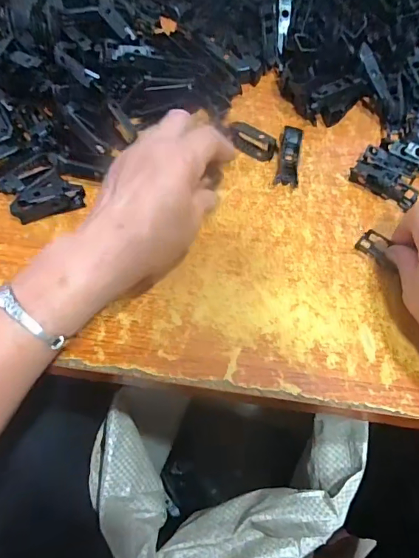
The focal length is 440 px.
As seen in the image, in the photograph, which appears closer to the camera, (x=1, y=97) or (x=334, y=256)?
(x=334, y=256)

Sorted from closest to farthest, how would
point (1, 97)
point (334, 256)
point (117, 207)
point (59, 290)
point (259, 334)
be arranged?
1. point (59, 290)
2. point (117, 207)
3. point (259, 334)
4. point (334, 256)
5. point (1, 97)

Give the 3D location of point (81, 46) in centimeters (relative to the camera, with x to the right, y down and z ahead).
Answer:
(-11.3, -20.7, 40.9)

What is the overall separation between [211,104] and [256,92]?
0.055 m

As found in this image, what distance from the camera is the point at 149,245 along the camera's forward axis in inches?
11.27

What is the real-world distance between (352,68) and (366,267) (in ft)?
0.684

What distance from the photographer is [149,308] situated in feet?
1.088

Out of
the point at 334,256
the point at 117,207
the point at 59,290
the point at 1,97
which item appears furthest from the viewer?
the point at 1,97

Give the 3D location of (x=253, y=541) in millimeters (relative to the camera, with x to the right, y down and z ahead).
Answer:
(40, 239, 384)

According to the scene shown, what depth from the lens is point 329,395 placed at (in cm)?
29.7

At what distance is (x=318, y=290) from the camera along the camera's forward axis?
338mm

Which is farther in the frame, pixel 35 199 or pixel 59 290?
pixel 35 199

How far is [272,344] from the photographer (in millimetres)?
316

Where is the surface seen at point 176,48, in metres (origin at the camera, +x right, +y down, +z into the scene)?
(-0.031, -0.228, 0.447)

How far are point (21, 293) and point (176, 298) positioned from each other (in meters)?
0.111

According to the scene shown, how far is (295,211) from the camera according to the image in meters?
0.377

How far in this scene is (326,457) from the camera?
1.282 feet

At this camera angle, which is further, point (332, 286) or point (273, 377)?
point (332, 286)

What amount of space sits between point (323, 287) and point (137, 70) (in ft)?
0.850

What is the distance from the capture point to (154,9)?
1.653 ft

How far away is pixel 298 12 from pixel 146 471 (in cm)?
47.4

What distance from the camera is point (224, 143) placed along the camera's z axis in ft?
1.122

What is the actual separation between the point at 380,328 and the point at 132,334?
186 mm
